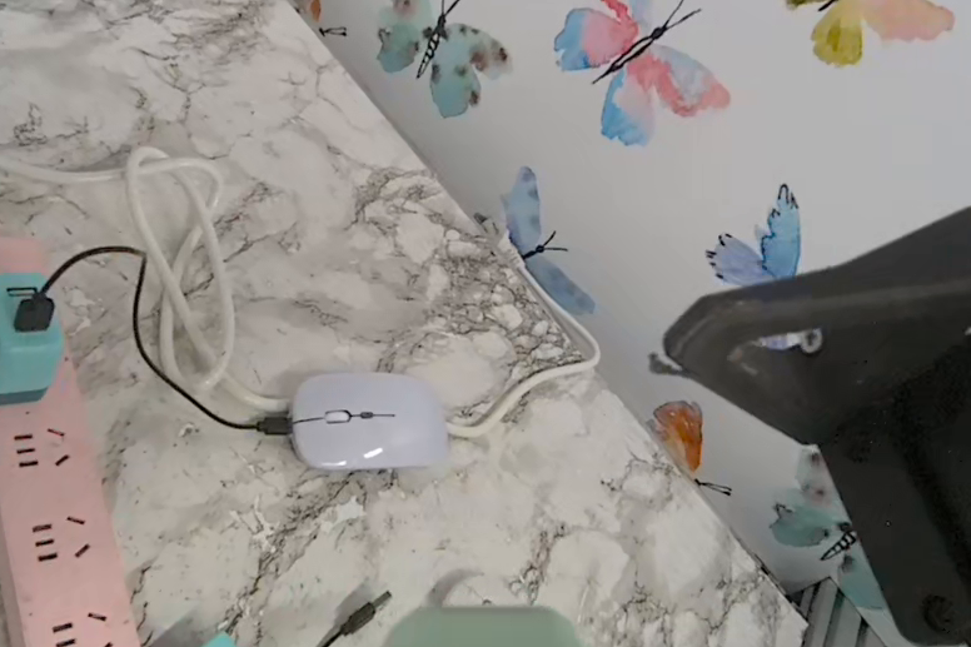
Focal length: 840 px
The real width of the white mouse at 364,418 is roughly 5.6cm.
